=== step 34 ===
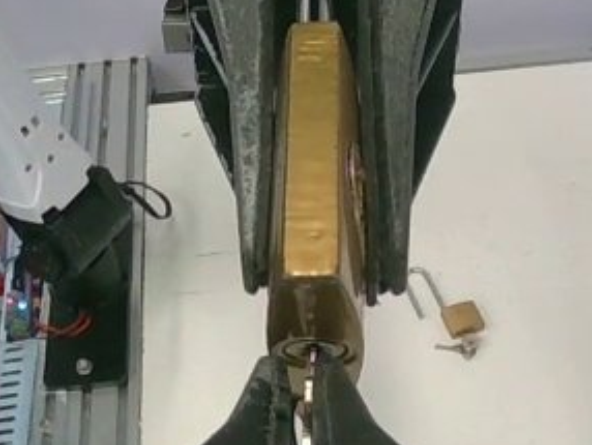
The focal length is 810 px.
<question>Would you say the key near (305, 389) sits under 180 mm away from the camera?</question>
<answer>yes</answer>
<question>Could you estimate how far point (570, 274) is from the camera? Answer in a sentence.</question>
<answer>It's about 707 mm away.</answer>
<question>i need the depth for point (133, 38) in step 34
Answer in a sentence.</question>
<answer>It's about 907 mm away.</answer>
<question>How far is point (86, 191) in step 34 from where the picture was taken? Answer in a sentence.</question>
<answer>Its depth is about 619 mm.</answer>
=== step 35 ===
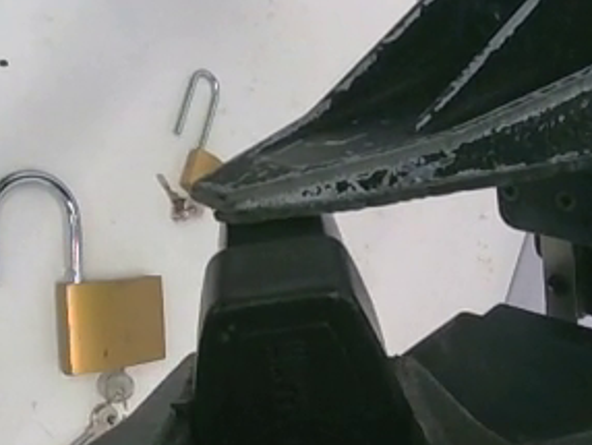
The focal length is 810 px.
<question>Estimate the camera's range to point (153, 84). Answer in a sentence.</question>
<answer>I'd estimate 502 mm.</answer>
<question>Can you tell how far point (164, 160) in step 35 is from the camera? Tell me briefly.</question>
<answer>Estimated at 505 mm.</answer>
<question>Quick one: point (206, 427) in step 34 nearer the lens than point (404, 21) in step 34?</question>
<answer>no</answer>
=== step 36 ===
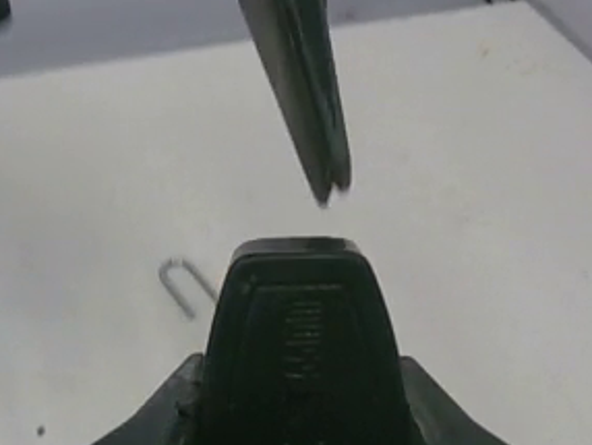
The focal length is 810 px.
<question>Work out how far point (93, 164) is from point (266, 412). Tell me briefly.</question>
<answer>Around 541 mm.</answer>
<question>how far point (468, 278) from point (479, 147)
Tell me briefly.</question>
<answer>~152 mm</answer>
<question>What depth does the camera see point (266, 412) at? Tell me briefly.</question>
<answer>Around 110 mm.</answer>
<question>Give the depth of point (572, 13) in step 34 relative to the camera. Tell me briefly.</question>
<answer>Around 928 mm.</answer>
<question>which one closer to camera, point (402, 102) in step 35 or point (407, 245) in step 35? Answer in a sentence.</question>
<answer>Point (402, 102) in step 35 is closer.</answer>
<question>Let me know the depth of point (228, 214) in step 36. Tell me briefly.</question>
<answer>About 598 mm from the camera.</answer>
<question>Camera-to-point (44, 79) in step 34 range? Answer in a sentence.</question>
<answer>Its depth is about 915 mm.</answer>
